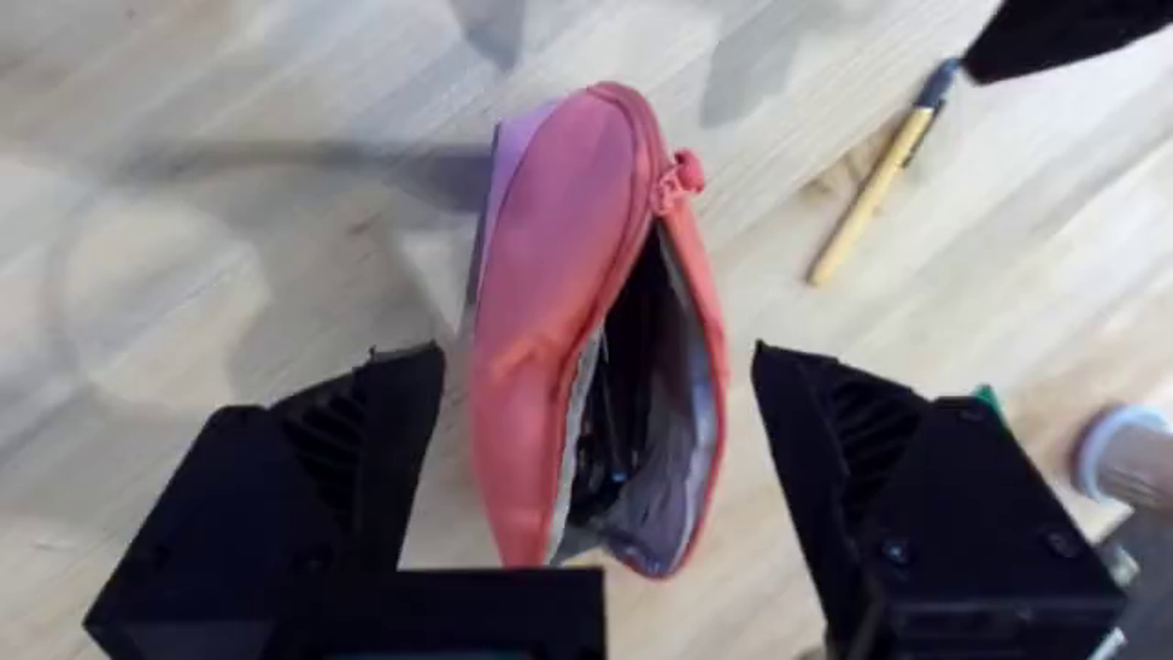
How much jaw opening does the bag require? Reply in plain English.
10.9 cm wide.
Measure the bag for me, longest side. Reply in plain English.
Looks like 22.2 cm.
